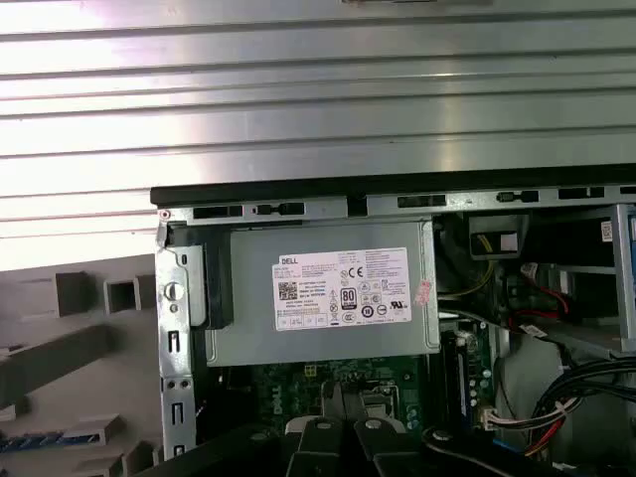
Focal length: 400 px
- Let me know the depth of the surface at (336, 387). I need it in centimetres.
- 15.4 cm
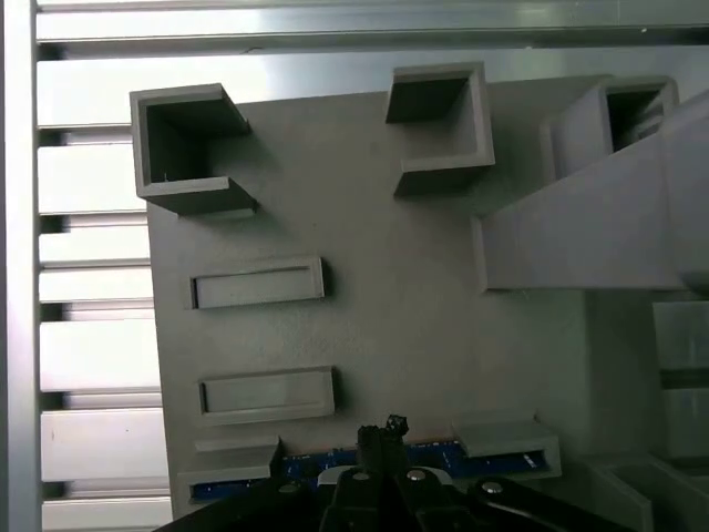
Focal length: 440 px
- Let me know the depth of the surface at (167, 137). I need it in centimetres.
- 16.9 cm
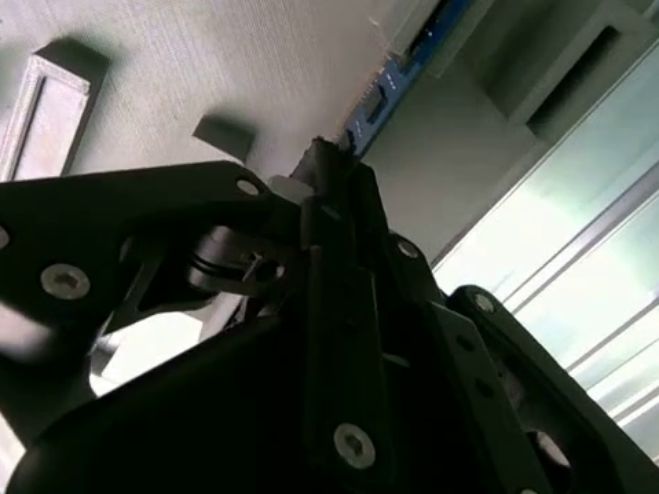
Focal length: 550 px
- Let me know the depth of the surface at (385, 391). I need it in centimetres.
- 7.9 cm
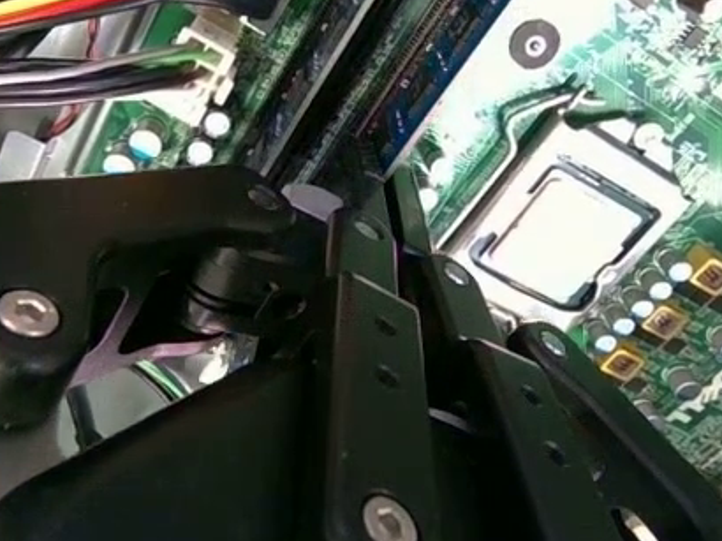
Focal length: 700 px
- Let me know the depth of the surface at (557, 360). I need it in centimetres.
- 12.3 cm
